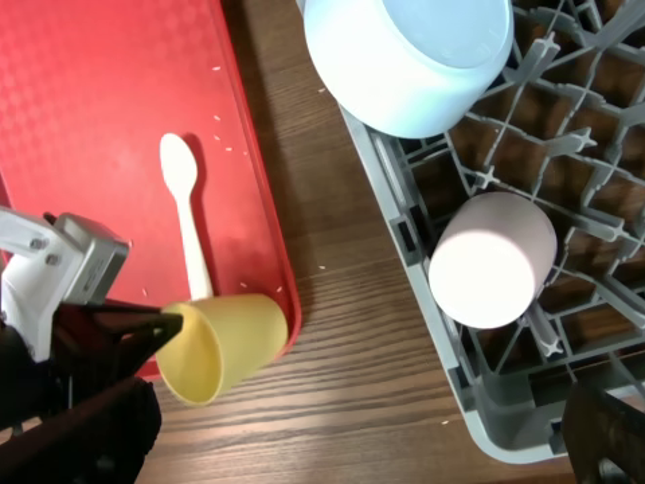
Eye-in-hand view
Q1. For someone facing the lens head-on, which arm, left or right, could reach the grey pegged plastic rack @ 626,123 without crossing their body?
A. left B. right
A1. A

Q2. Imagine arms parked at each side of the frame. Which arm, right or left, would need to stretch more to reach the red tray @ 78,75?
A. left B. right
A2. B

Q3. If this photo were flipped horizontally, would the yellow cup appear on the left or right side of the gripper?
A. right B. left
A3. A

